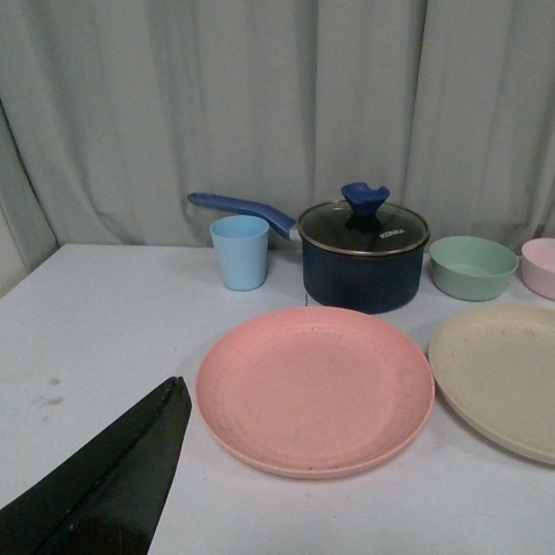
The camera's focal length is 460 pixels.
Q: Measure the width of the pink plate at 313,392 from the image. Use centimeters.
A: Around 22.1 centimeters.
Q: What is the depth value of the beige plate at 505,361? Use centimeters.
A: Around 50.2 centimeters.
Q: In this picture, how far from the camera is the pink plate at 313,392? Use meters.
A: Around 0.464 meters.
